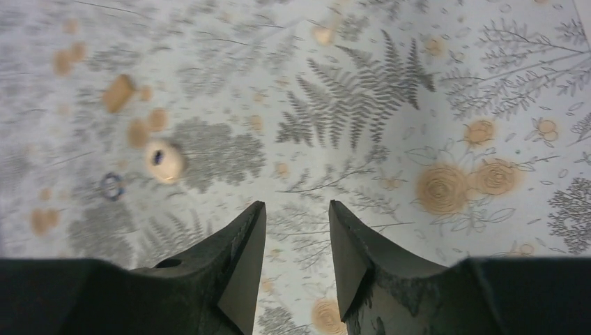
Edge to edge, the tiny cream plastic earbud at (165, 160) spans 0.051 m.
